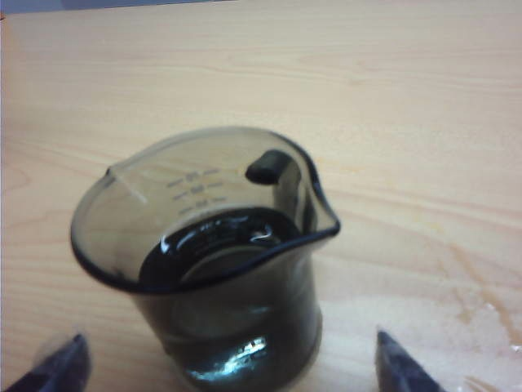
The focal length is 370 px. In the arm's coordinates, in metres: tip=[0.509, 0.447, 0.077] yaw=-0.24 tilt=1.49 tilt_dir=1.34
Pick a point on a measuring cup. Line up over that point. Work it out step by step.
Measuring cup: pixel (232, 252)
Where the gripper would land: (249, 390)
Error right in the image: about -0.009 m
Error up in the image: about 0.054 m
Image right, in the arm's axes = (cos(yaw), sin(yaw)) = (cos(-0.24), sin(-0.24)) = (0.971, -0.238)
Image up, in the arm's axes = (-sin(yaw), cos(yaw)) = (0.238, 0.971)
Move = error right * image right + error up * image up = -0.009 * (0.971, -0.238) + 0.054 * (0.238, 0.971) = (0.004, 0.055) m
New position = tip + move = (0.509, 0.447) + (0.004, 0.055) = (0.513, 0.502) m
Length of the move = sqrt(0.004^2 + 0.055^2) = 0.055 m
Lined up before moving (within 0.02 m)? 0.055 >= 0.02, so no
